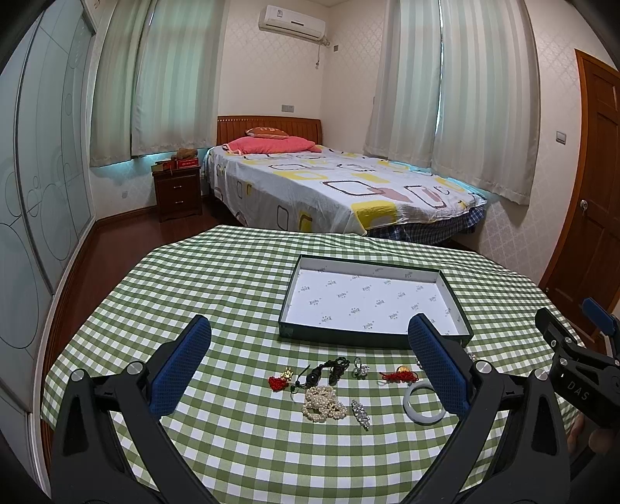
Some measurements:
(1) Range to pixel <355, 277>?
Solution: 0.521 meters
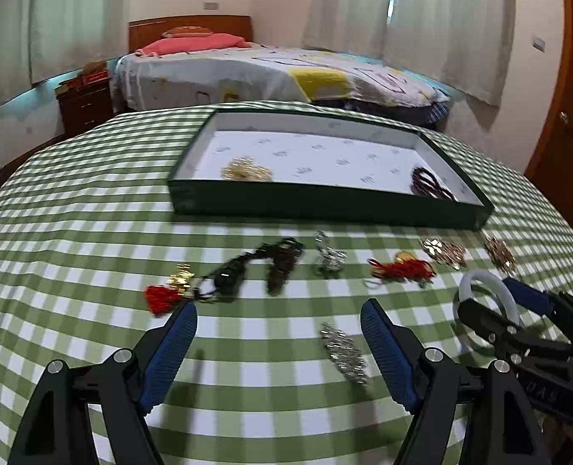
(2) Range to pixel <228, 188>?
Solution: 0.194 meters
